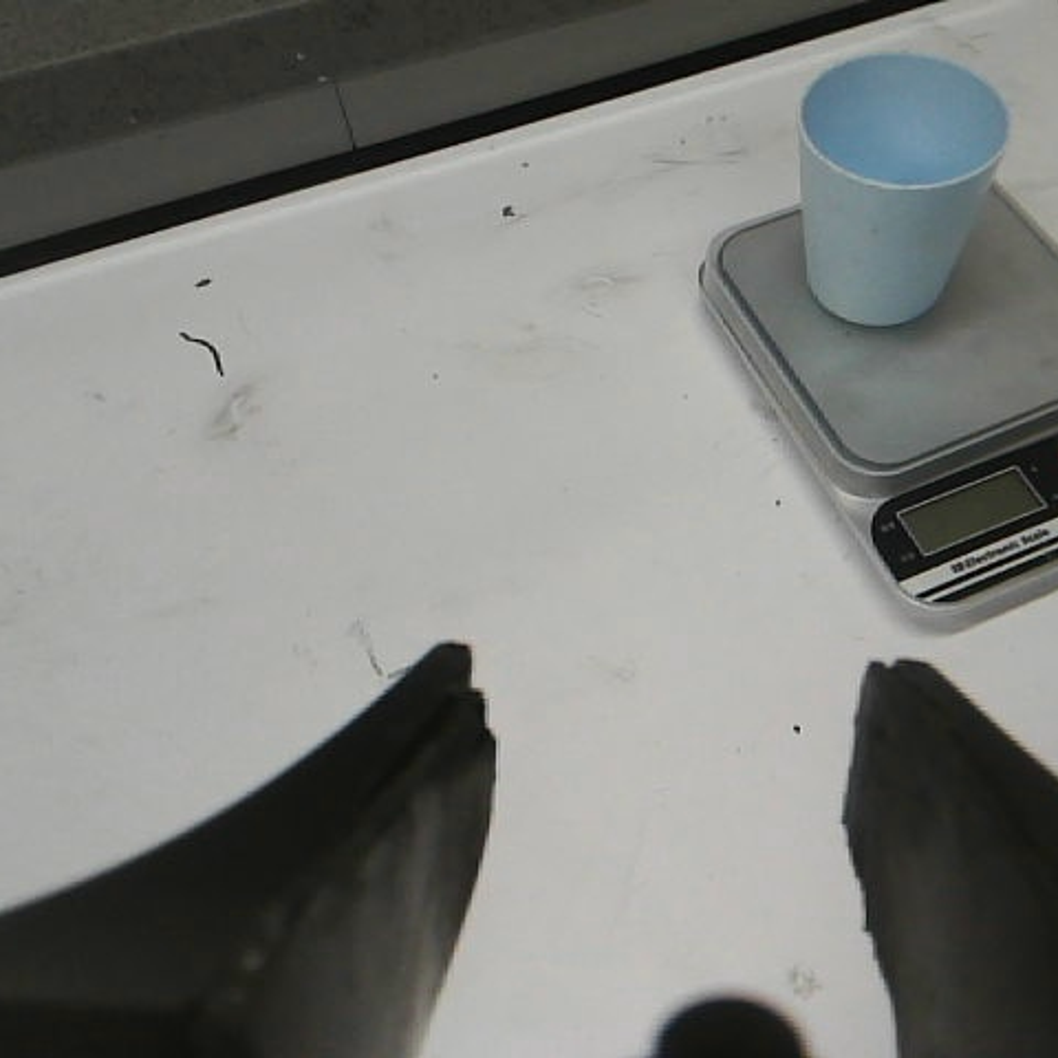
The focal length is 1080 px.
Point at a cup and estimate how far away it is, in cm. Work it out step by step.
Pixel: (900, 131)
Edges: (903, 54), (903, 320)
Apparent size = 320 - 54 = 266 px
True size ~ 9.9 cm
Distance from the camera = focal length * true size / apparent size = 1080 * 9.9 / 266 = 40.2 cm
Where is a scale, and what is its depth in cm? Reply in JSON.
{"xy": [992, 439], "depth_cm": 41.8}
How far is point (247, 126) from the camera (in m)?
0.518
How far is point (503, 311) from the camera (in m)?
0.502
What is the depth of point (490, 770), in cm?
12.0
